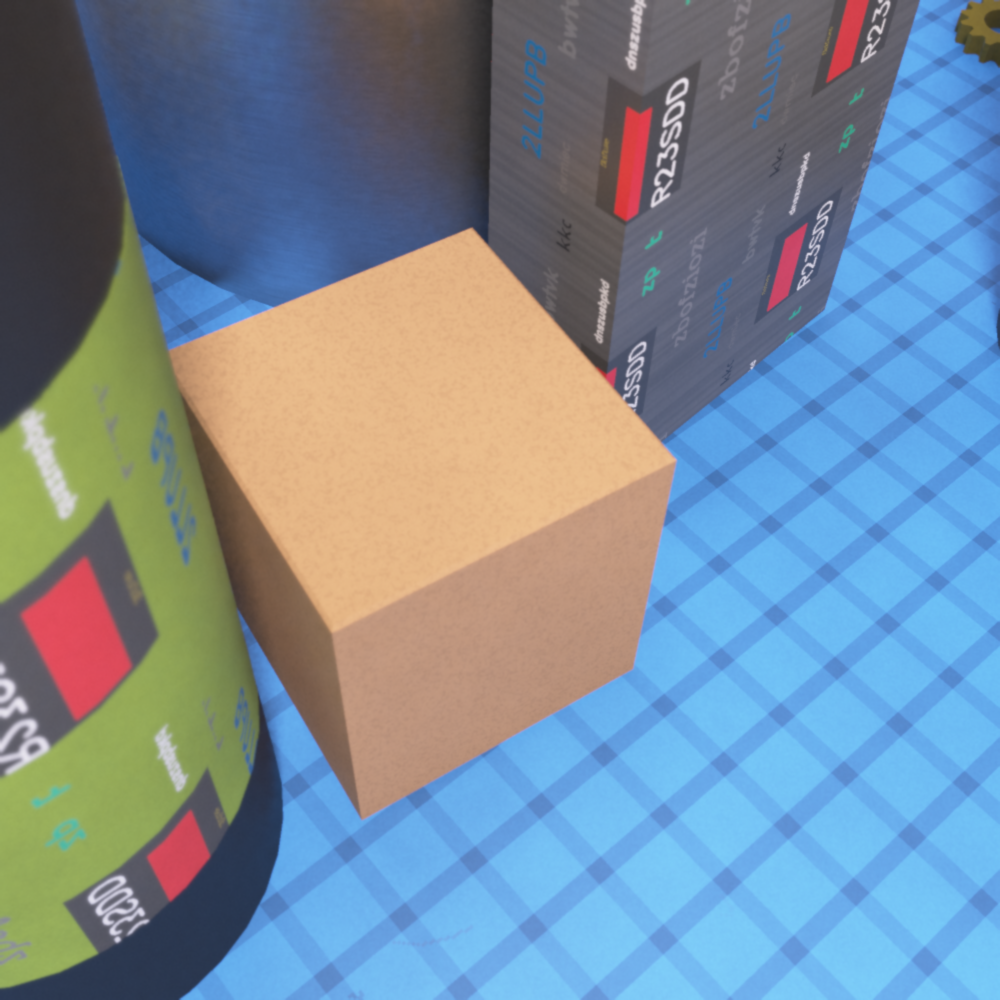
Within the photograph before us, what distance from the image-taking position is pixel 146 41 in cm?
29.7

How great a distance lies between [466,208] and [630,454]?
0.375 feet

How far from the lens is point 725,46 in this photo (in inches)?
9.18

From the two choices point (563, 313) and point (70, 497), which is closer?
point (70, 497)

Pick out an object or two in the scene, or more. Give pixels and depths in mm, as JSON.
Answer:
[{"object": "box", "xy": [425, 510], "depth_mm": 220}]

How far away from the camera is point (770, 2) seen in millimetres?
235

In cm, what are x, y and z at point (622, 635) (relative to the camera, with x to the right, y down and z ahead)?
(2.5, 2.8, 27.2)

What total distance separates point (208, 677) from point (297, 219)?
0.523 feet

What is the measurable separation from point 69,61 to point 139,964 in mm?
158

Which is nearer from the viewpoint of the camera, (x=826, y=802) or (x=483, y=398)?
(x=483, y=398)

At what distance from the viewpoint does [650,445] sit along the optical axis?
23.0 cm

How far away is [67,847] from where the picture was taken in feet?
0.597

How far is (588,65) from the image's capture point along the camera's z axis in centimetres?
22.9

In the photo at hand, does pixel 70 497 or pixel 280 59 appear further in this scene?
pixel 280 59

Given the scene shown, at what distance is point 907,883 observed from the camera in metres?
0.262

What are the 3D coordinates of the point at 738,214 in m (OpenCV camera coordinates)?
(0.051, -0.061, 0.279)

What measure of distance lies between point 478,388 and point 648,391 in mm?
75

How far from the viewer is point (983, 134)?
40.3cm
